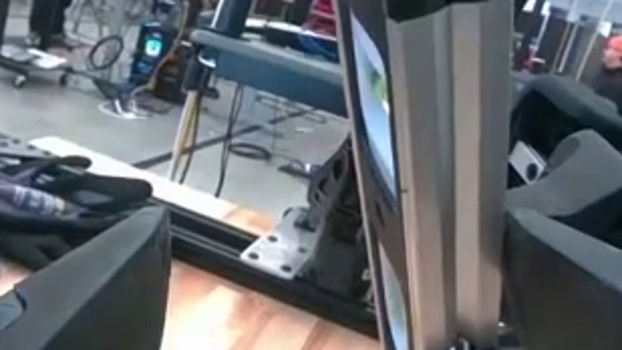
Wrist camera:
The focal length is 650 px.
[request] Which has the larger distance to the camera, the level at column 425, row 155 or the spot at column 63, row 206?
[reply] The spot at column 63, row 206.
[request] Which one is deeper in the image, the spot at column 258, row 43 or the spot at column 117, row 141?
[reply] The spot at column 117, row 141.
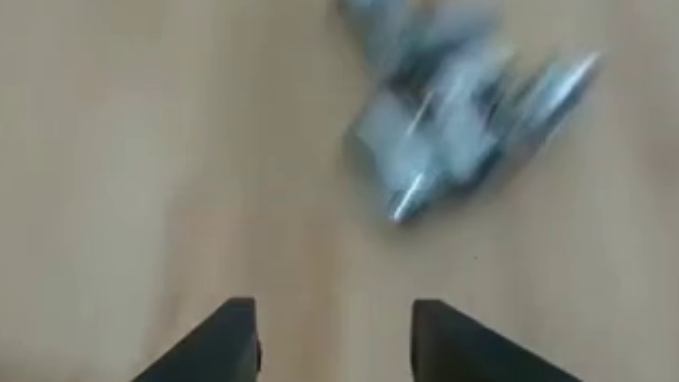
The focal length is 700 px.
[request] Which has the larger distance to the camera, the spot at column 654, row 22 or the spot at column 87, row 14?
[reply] The spot at column 654, row 22.
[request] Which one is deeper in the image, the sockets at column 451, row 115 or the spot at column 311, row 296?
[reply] The sockets at column 451, row 115.
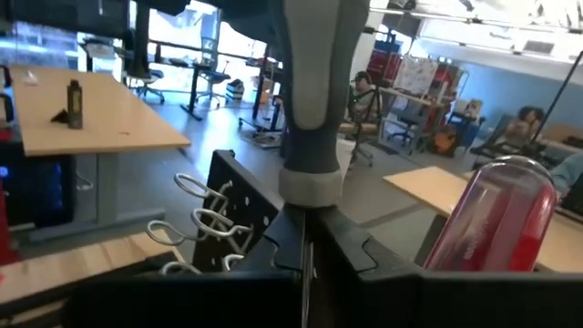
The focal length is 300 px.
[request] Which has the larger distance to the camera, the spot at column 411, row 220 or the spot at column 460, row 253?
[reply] The spot at column 411, row 220.
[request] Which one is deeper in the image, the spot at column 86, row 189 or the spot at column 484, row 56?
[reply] The spot at column 484, row 56.
